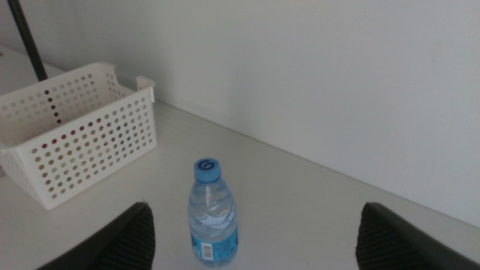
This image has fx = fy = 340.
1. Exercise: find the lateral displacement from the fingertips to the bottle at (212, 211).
left by 3.8 centimeters
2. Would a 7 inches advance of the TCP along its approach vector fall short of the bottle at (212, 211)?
yes
